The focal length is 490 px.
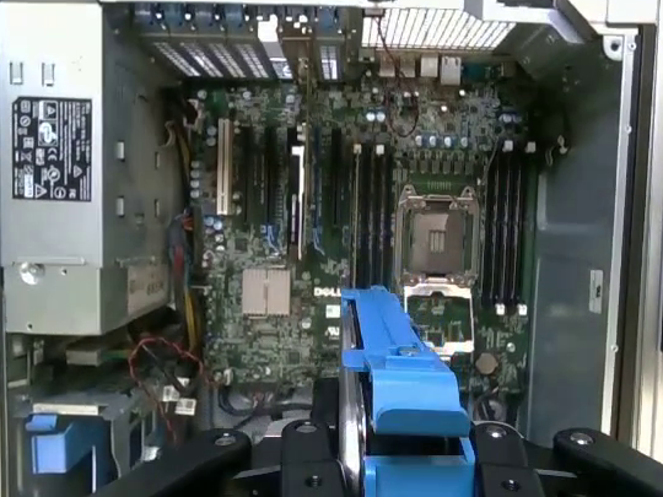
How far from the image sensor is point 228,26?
33.0 centimetres

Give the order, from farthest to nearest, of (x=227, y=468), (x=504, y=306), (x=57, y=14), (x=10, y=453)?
(x=504, y=306), (x=10, y=453), (x=57, y=14), (x=227, y=468)

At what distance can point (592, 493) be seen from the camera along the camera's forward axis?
0.104m

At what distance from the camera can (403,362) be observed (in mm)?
121

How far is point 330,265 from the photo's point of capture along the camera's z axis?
1.503 ft

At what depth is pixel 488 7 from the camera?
1.014 ft

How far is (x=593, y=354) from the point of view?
34.4cm

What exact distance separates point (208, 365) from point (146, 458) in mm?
104

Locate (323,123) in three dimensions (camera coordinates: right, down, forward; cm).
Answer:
(-0.7, -11.6, 45.1)

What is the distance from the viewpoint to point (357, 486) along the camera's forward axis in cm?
10.5

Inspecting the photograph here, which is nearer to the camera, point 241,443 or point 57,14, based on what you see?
point 241,443

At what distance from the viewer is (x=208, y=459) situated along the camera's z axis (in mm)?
101

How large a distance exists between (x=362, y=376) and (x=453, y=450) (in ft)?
0.105

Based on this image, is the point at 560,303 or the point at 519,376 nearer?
the point at 560,303

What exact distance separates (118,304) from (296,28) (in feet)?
0.745

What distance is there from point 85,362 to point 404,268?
281 millimetres

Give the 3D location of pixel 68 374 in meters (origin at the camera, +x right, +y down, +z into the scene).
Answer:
(-0.197, 0.095, 0.364)

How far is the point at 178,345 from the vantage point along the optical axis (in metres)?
0.407

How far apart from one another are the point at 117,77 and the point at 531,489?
335 mm

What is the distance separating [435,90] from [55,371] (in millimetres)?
387

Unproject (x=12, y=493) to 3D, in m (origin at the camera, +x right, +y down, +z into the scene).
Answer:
(-0.221, 0.171, 0.337)

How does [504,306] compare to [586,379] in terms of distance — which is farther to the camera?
[504,306]

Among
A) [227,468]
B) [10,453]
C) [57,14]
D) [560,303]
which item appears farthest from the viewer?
[560,303]
